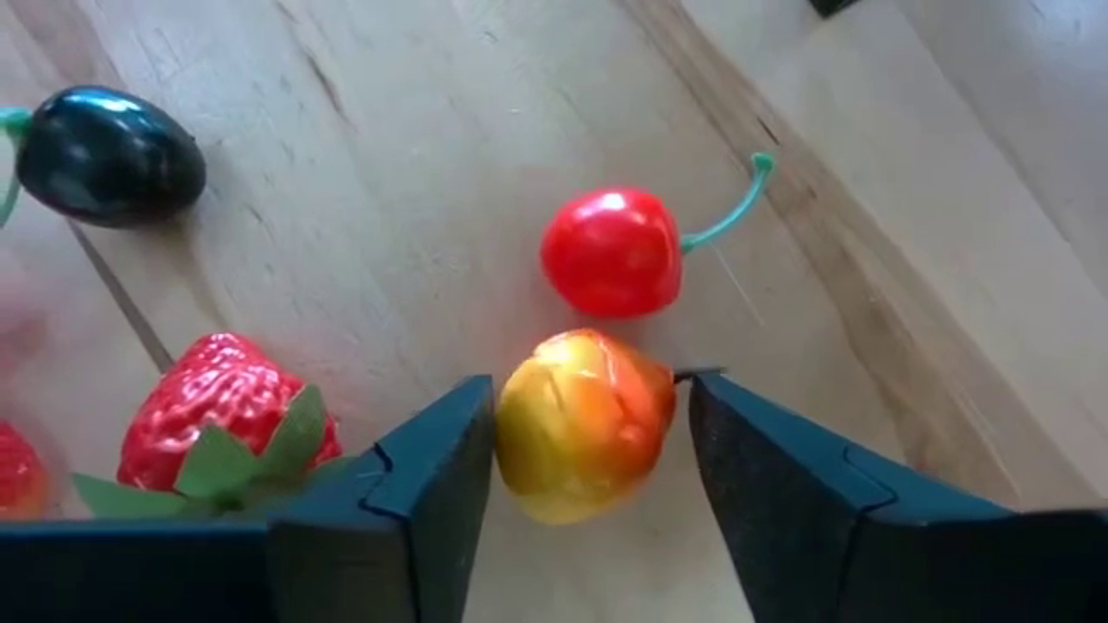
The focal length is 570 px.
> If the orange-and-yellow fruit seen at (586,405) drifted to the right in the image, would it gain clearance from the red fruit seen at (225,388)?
Yes
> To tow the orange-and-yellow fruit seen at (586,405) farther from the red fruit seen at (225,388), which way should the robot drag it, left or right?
Right
